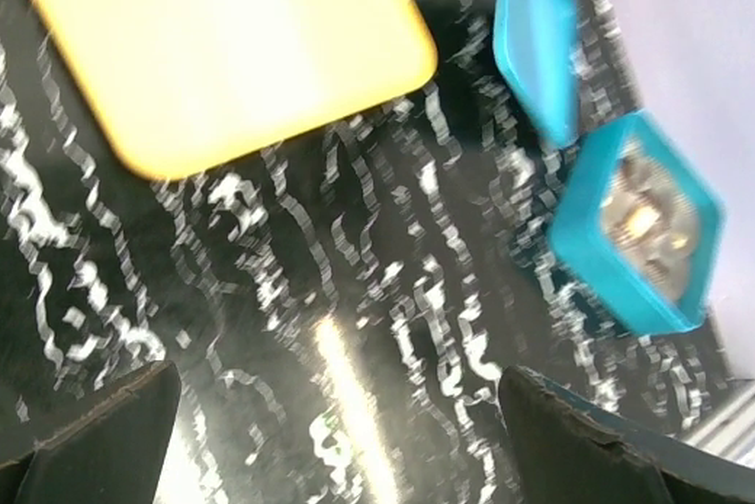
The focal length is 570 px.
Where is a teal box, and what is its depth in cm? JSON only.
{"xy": [578, 238], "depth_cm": 55.1}
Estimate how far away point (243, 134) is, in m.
0.424
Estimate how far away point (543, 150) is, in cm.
60.3
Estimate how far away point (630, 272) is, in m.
0.549
